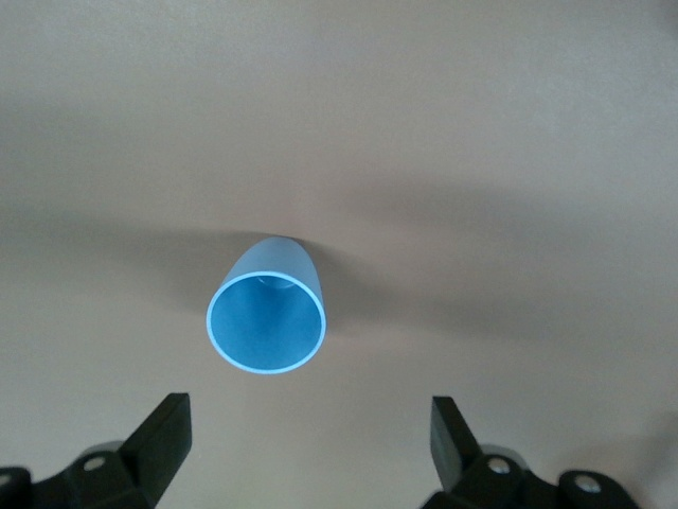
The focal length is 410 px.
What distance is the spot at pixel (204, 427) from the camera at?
Approx. 0.434 m
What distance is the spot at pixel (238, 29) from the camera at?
Approx. 0.297 m
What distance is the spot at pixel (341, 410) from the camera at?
Approx. 0.427 m
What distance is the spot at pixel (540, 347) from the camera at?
Approx. 0.402 m
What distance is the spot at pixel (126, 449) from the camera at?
Approx. 0.114 m
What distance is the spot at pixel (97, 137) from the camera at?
Approx. 0.323 m
